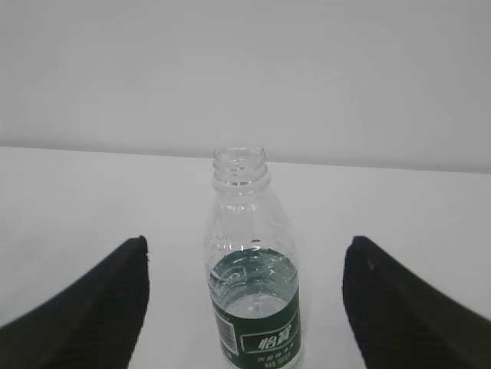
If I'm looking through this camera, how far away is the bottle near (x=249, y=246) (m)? 0.22 m.
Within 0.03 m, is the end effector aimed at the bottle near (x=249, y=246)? No.
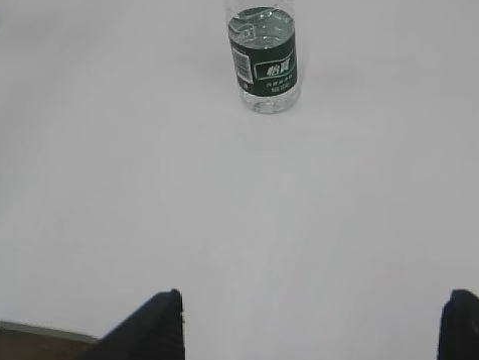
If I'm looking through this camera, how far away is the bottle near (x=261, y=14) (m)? 0.40 m.
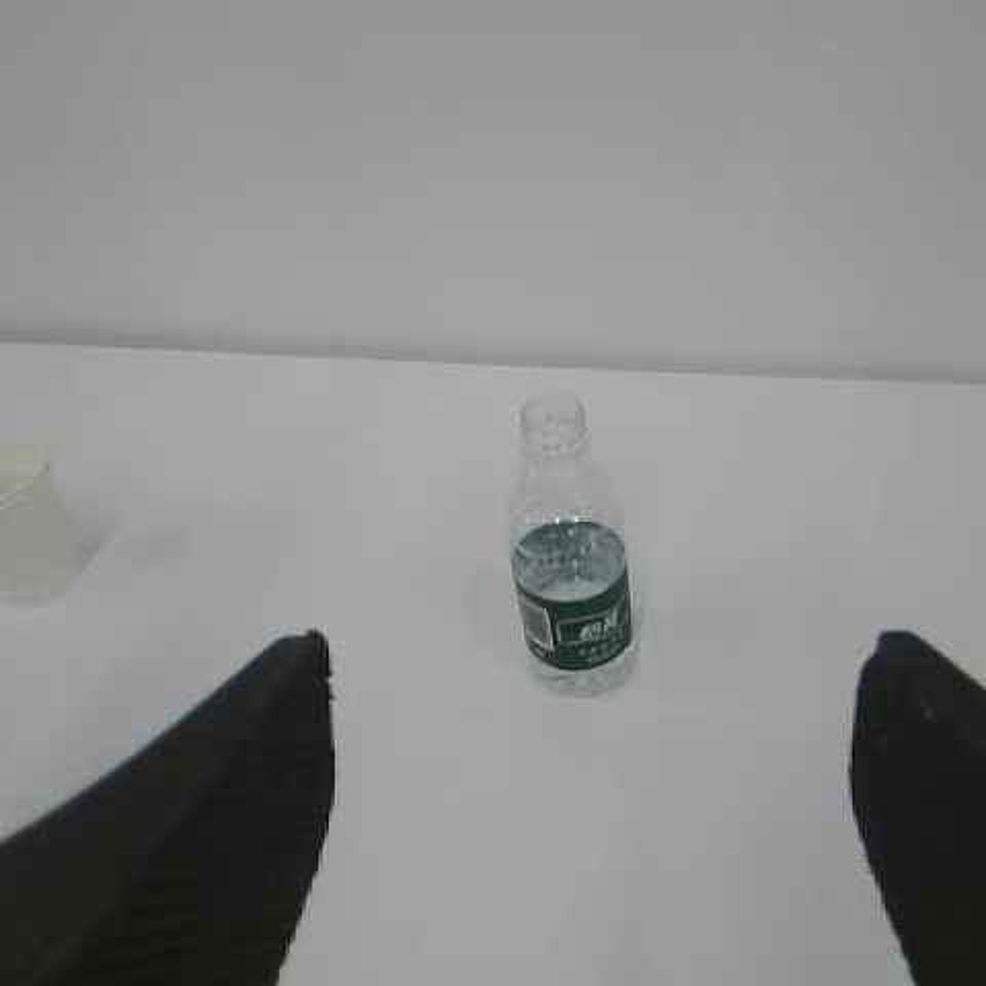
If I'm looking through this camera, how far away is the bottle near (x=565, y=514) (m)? 0.48 m.
